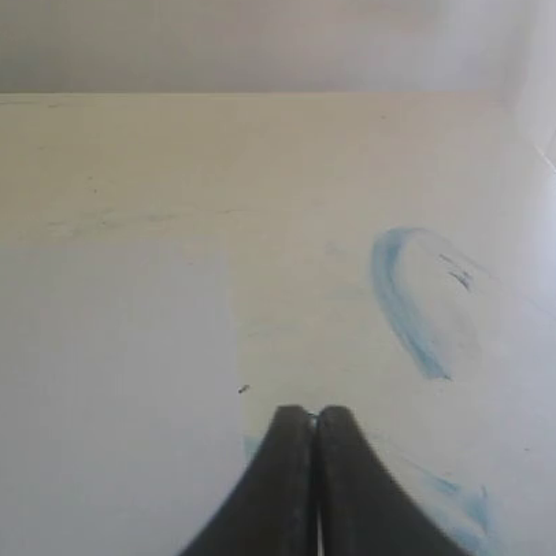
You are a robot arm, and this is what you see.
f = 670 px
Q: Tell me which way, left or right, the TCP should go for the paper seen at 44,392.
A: left
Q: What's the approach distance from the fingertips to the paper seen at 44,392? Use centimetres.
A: About 19.7 centimeters.
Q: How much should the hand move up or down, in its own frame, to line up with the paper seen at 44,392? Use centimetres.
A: Down: 9.7 centimeters.
